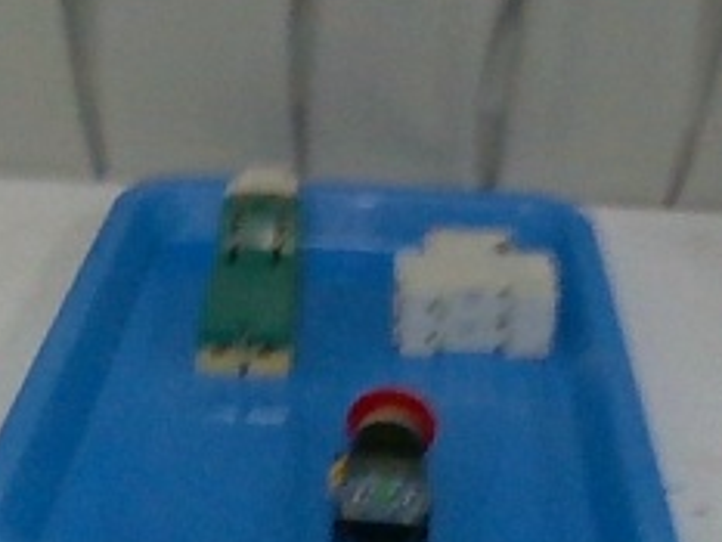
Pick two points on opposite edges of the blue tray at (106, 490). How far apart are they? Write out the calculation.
Physical size ~ 26.0 cm
Opposite edges: (30, 375), (645, 422)
Size in pixels = sqrt((645 - 30)**2 + (422 - 375)**2) = 617 px
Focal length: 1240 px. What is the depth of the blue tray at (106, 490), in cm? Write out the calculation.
Depth = focal length * physical size / size in pixels = 1240 * 26.0 / 617 = 52.3 cm
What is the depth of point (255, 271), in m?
0.631
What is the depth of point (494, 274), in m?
0.612
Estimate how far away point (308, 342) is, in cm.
62.1
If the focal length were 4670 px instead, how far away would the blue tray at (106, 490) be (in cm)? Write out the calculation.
Depth = focal length * physical size / size in pixels = 4670 * 26.0 / 617 = 196.8 cm
